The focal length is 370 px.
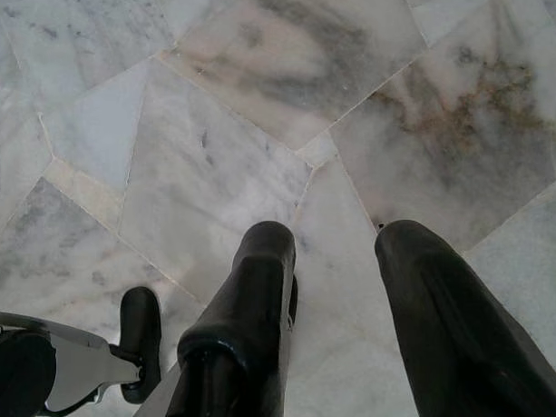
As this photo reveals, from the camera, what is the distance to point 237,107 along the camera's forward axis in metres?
0.676

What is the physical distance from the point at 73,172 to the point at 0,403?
497 millimetres

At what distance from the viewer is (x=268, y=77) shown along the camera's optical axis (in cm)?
67.5

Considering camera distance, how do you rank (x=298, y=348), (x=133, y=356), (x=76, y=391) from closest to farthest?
(x=76, y=391) < (x=133, y=356) < (x=298, y=348)

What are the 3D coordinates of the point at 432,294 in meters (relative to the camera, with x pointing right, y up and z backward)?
(0.029, -0.016, -0.070)

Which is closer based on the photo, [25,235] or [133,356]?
[133,356]

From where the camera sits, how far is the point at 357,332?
632 millimetres

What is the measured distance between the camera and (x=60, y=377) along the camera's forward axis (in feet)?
1.198

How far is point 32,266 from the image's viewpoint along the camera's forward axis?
68.8 centimetres

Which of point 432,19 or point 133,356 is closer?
point 133,356

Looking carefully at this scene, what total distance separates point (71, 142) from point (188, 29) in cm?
31.6

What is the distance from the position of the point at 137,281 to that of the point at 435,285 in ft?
2.214

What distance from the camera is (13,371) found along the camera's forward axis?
300 mm

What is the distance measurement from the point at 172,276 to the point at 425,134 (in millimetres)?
522

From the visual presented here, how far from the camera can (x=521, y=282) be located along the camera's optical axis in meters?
0.622

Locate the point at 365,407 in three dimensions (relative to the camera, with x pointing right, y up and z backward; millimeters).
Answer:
(150, -339, -626)

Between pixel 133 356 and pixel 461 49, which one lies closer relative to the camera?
pixel 133 356

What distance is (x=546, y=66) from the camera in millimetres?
641

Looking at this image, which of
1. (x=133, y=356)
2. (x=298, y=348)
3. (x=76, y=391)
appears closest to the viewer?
(x=76, y=391)

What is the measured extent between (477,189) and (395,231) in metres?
0.630

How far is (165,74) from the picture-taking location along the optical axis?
69.4 cm

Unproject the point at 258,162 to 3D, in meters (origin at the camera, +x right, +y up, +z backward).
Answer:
(-0.036, 0.085, -0.665)

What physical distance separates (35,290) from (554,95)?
1.008 meters
